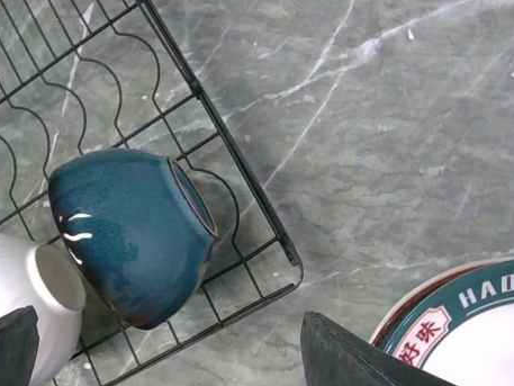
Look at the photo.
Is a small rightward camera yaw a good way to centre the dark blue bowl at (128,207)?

no

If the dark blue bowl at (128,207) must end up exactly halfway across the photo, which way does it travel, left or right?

right

